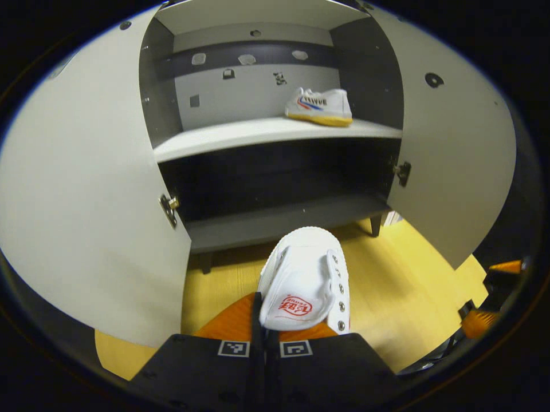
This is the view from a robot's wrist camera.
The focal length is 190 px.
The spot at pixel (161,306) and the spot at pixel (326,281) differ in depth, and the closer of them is the spot at pixel (326,281).
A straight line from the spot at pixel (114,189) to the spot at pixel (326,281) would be 206 millimetres long.
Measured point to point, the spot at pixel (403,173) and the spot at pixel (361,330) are 363 millimetres apart.
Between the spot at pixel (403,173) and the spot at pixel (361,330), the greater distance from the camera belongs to the spot at pixel (403,173).
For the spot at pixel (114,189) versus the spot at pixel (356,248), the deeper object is the spot at pixel (356,248).
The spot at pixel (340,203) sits 395 millimetres from the camera.
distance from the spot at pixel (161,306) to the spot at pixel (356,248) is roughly 437 millimetres
